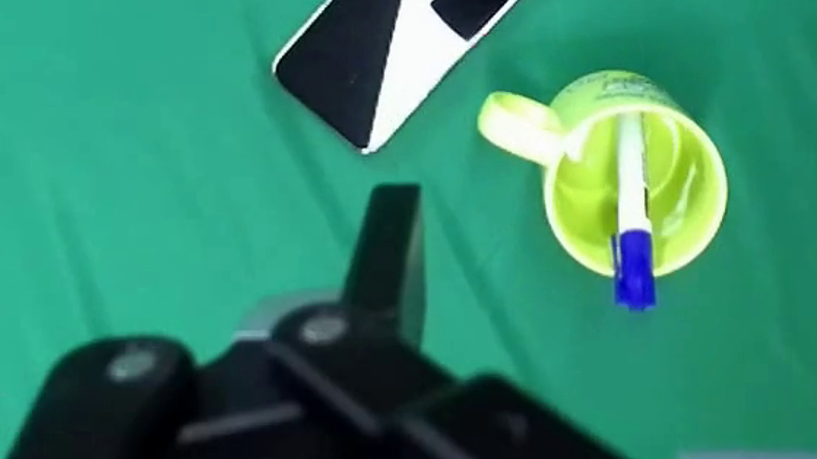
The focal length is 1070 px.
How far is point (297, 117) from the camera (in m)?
0.586
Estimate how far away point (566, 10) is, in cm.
58.0
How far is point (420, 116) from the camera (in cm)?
58.9
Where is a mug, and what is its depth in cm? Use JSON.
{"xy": [560, 133], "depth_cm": 51.4}
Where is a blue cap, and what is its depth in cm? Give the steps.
Location: (632, 246)
Edge pixels: (630, 231), (635, 309)
Size in pixels = sqrt((635 - 630)^2 + (309 - 231)^2) = 78 px
Real size: about 3.6 cm
Depth = focal length * real size / size in pixels = 1070 * 3.6 / 78 = 49.4 cm
